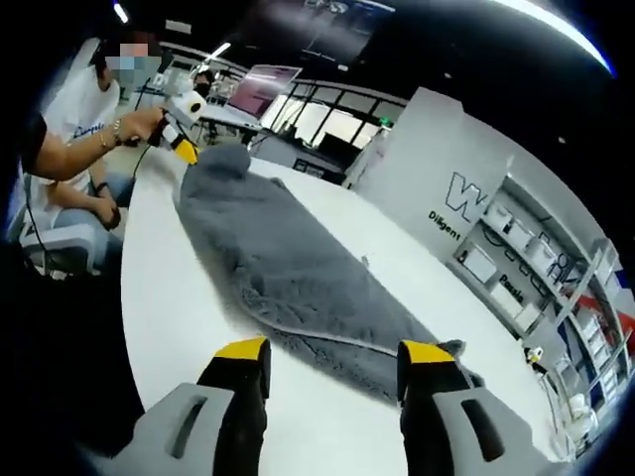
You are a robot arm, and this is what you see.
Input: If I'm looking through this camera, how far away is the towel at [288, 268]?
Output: 28.1 cm
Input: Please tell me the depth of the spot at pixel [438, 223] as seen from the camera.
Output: 250.2 cm
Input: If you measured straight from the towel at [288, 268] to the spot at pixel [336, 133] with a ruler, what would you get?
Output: 450.7 cm
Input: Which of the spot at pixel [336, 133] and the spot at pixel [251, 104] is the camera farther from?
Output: the spot at pixel [336, 133]
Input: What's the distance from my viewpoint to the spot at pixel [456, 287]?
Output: 78.7 cm
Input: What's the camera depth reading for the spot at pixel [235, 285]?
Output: 20.4 cm
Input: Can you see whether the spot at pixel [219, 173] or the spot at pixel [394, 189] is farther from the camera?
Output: the spot at pixel [394, 189]
